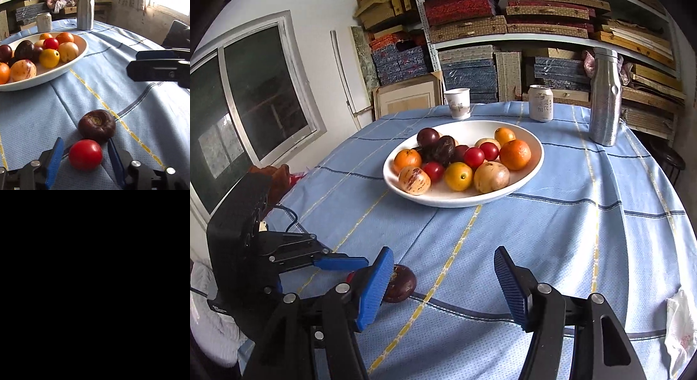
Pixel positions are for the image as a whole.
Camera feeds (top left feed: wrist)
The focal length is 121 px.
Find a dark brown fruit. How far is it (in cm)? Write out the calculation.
Position in the image: (97, 126)
Opposite edges: (80, 119), (115, 132)
Apparent size = sqrt((115 - 80)^2 + (132 - 119)^2) = 37 px
Actual size ≈ 4.1 cm
Distance from the camera = focal length * actual size / apparent size = 121 * 4.1 / 37 = 13.4 cm
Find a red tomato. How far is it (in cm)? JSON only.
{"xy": [85, 154], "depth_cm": 10.2}
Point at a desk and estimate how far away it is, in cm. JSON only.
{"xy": [28, 119], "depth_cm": 15.5}
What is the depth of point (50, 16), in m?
0.369
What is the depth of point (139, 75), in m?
0.093
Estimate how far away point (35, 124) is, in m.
0.150
